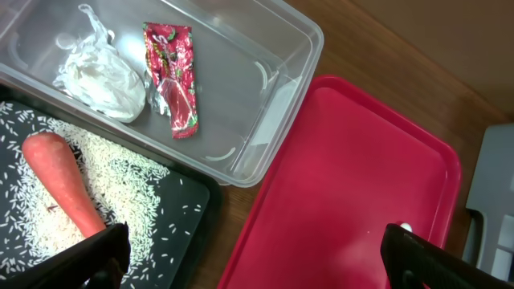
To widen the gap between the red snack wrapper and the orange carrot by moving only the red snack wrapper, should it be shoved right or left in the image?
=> Right.
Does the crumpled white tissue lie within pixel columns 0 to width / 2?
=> Yes.
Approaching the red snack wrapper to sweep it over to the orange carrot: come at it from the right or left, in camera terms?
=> Right.
